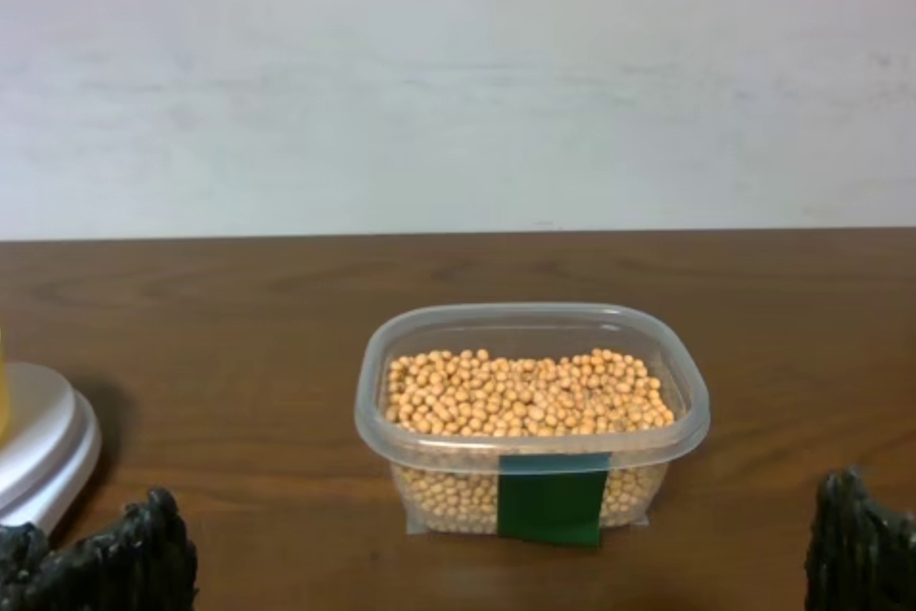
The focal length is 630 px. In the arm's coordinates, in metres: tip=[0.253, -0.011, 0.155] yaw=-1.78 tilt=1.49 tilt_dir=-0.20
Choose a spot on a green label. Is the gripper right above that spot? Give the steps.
Green label: pixel (550, 504)
Where the gripper would land: below the picture
Offset right in the picture: about 0.026 m
Offset up in the picture: about 0.134 m
Picture right, in the arm's axes = (cos(yaw), sin(yaw)) = (cos(-1.78), sin(-1.78)) = (-0.208, -0.978)
Picture up, in the arm's axes = (-sin(yaw), cos(yaw)) = (0.978, -0.208)
Move = offset right * picture right + offset up * picture up = 0.026 * (-0.208, -0.978) + 0.134 * (0.978, -0.208) = (0.126, -0.053) m
Goal = tip + move = (0.253, -0.011) + (0.126, -0.053) = (0.379, -0.064) m
Length of the move = sqrt(0.126^2 + (-0.053)^2) = 0.137 m
Lined up (within 0.02 m)? 0.137 >= 0.02, so no
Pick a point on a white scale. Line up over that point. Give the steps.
White scale: pixel (20, 488)
Where the gripper would land: below the picture
Offset right in the picture: about -0.215 m
Offset up in the picture: about 0.142 m
Picture right, in the arm's axes = (cos(yaw), sin(yaw)) = (cos(-1.78), sin(-1.78)) = (-0.208, -0.978)
Picture up, in the arm's axes = (-sin(yaw), cos(yaw)) = (0.978, -0.208)
Move = offset right * picture right + offset up * picture up = -0.215 * (-0.208, -0.978) + 0.142 * (0.978, -0.208) = (0.184, 0.181) m
Goal = tip + move = (0.253, -0.011) + (0.184, 0.181) = (0.437, 0.170) m
Length of the move = sqrt(0.184^2 + 0.181^2) = 0.258 m
Lined up to begin with (within 0.02 m)? 0.258 >= 0.02, so no
